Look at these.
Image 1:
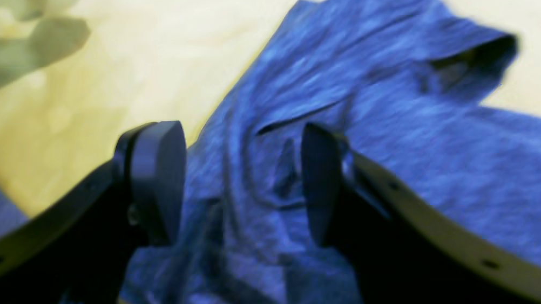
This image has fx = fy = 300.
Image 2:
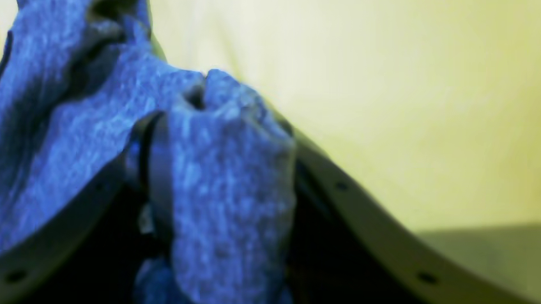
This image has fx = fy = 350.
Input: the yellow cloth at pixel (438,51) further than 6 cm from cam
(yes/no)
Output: yes
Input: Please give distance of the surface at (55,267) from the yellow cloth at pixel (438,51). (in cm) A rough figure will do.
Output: 11 cm
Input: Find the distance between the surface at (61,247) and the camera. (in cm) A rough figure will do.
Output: 6 cm
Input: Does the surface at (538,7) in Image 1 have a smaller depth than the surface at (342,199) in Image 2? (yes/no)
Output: no
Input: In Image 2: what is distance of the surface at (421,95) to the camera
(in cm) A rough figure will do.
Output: 11 cm
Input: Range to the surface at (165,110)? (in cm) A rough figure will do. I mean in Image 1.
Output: 16 cm
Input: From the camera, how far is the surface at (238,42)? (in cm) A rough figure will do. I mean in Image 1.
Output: 16 cm
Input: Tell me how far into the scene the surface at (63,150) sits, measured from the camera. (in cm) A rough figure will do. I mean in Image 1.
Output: 16 cm
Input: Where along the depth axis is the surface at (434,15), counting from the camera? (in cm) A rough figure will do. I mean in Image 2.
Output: 11 cm
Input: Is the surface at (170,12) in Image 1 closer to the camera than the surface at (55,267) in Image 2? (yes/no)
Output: no
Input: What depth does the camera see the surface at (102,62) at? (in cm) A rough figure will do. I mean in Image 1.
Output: 17 cm
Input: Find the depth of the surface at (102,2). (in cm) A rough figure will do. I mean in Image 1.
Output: 17 cm
